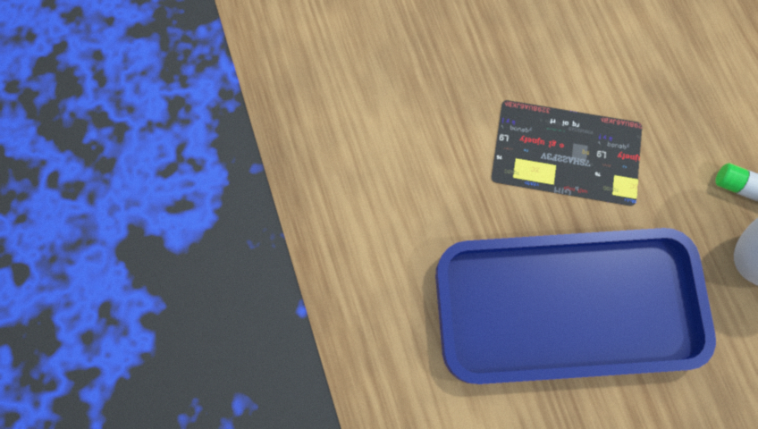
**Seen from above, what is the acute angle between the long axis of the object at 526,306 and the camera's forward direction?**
Approx. 86 deg.

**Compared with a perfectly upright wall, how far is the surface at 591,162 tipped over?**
Approx. 90 deg.

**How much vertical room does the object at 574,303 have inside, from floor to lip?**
Approx. 0.010 meters.

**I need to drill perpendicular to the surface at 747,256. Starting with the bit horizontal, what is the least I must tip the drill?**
Approx. 9 deg.

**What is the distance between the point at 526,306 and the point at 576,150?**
Approx. 0.101 meters.

